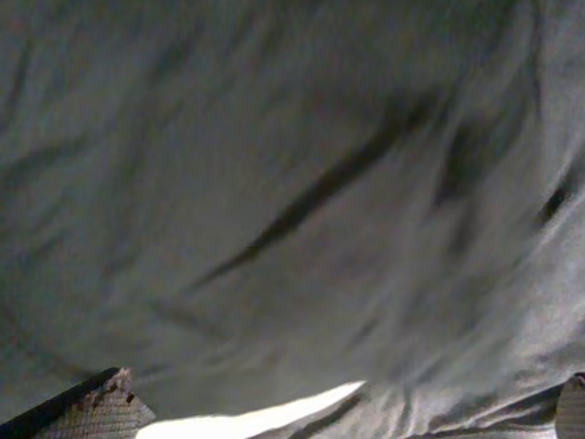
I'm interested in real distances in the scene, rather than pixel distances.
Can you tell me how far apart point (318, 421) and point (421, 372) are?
3.43 inches

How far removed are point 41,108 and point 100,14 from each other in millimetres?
56

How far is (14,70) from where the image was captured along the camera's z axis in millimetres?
230

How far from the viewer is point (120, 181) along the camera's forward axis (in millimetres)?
251

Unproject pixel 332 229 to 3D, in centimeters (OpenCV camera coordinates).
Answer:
(2.3, 0.6, 25.6)

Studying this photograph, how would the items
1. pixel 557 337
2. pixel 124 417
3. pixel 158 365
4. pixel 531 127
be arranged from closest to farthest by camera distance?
pixel 124 417, pixel 531 127, pixel 557 337, pixel 158 365

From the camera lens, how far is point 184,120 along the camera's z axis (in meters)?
0.23

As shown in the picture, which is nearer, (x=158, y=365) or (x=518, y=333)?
(x=518, y=333)

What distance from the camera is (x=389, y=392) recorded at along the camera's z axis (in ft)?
1.00

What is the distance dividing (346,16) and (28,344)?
274 mm

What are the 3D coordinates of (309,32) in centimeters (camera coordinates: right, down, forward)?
(0.9, -8.7, 21.3)

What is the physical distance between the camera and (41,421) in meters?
0.07

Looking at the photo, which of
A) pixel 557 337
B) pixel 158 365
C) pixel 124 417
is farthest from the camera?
pixel 158 365

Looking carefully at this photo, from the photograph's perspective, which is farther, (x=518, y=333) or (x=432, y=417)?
(x=432, y=417)

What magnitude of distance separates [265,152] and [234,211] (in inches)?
1.50

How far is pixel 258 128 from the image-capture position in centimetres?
23.4

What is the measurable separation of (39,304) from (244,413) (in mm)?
149

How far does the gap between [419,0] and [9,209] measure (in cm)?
23.8

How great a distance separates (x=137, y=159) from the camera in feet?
0.81

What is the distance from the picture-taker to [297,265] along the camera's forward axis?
0.878 feet

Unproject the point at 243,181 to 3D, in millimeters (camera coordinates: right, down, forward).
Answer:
(-26, -20, 247)

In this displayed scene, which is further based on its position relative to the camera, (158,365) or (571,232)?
(158,365)

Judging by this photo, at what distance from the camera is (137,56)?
223mm
